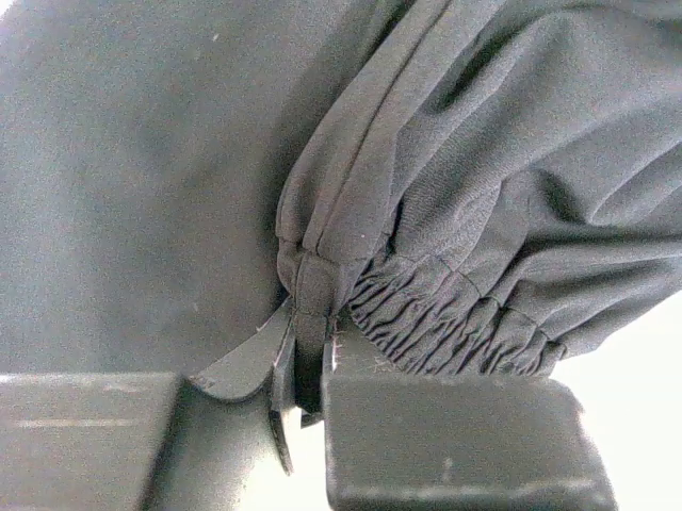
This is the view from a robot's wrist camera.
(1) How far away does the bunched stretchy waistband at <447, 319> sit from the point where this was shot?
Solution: Roughly 17.4 centimetres.
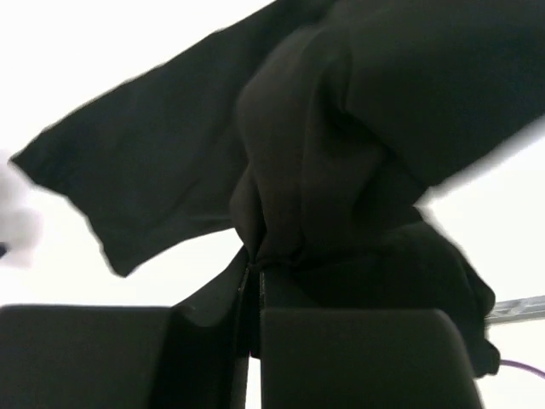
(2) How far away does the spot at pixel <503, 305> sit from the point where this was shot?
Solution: Roughly 43.0 centimetres.
